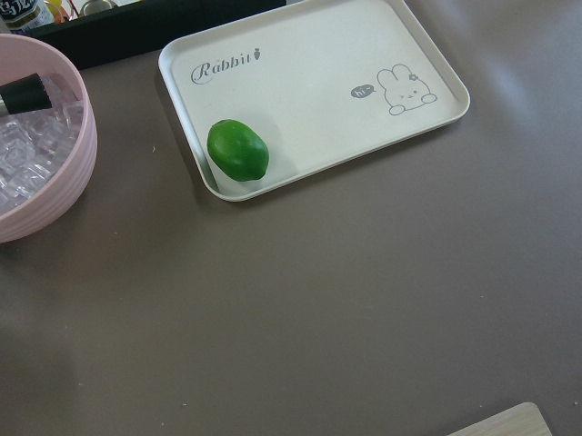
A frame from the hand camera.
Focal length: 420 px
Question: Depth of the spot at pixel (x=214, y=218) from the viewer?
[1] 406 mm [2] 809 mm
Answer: [1]

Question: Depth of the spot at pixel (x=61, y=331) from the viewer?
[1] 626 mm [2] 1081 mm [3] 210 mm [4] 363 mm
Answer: [4]

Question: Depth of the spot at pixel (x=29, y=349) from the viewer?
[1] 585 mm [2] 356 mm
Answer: [2]

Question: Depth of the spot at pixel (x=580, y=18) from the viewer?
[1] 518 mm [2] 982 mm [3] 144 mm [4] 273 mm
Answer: [1]

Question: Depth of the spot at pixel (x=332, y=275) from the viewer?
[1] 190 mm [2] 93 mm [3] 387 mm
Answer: [3]

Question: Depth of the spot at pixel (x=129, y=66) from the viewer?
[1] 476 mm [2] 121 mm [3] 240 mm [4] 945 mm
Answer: [1]

